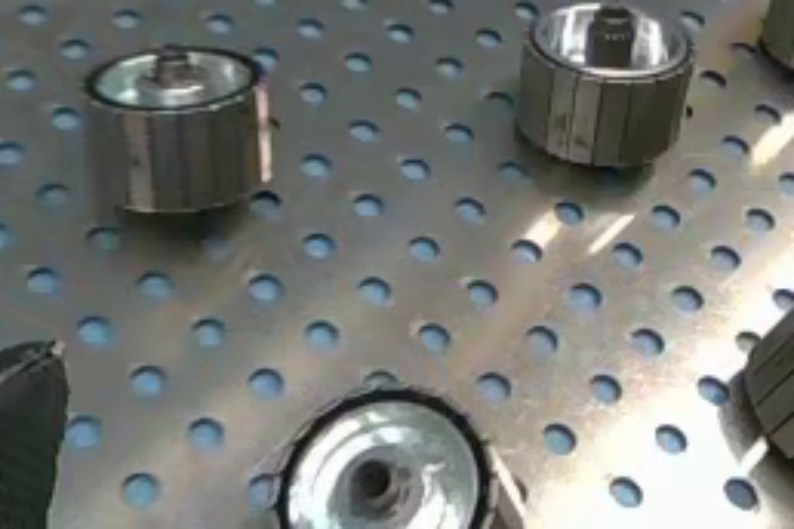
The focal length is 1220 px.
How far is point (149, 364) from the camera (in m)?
0.23
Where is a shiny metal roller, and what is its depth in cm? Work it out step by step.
Location: (180, 121)
Opposite edges: (87, 129), (269, 129)
Size in pixels = 269 - 87 = 182 px
Real size ~ 3.6 cm
Depth = focal length * real size / size in pixels = 1220 * 3.6 / 182 = 24.1 cm
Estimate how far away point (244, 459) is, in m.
0.22
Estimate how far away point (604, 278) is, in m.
0.25
